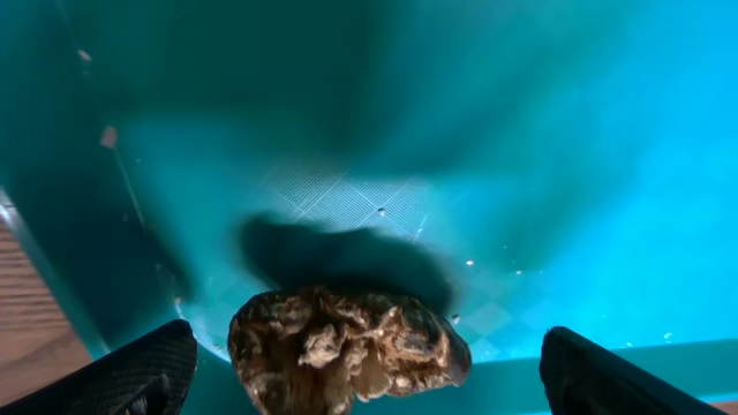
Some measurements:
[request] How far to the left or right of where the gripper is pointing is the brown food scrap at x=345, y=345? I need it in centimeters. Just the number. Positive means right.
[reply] -0.5
